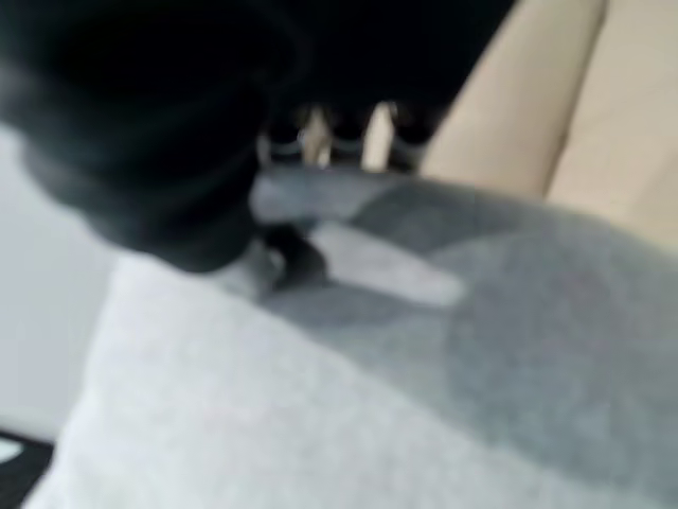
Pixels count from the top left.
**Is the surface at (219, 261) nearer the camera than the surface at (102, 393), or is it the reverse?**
the surface at (219, 261)

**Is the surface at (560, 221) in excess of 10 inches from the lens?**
no

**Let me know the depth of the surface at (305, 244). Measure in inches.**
4.3 inches

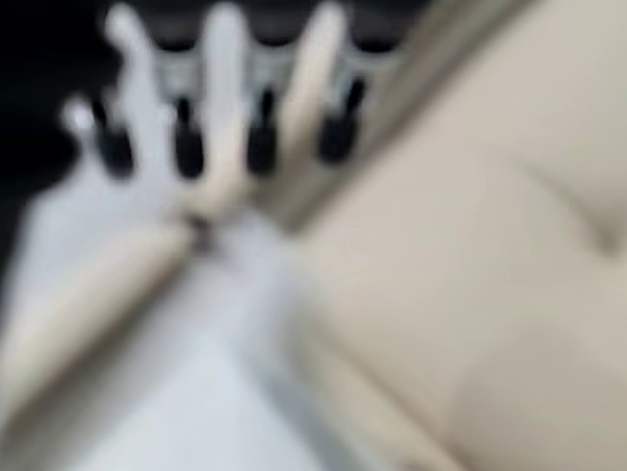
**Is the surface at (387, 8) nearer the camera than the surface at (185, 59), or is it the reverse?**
the surface at (387, 8)

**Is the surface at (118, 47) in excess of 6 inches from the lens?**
no

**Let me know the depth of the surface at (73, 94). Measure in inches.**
3.1 inches

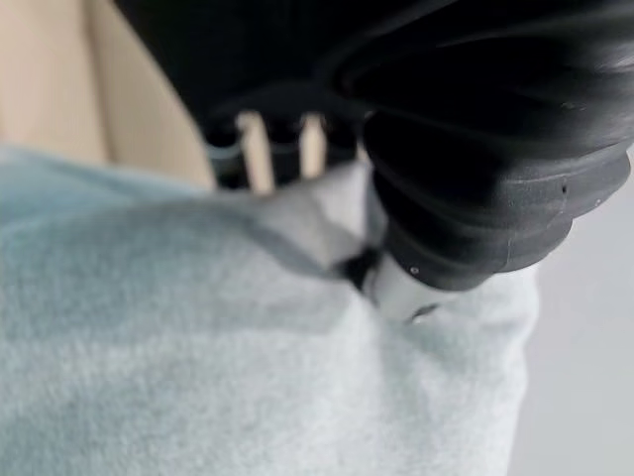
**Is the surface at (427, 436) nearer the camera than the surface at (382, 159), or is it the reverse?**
the surface at (382, 159)

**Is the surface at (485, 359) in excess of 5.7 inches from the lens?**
no

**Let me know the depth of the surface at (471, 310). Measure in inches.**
3.9 inches

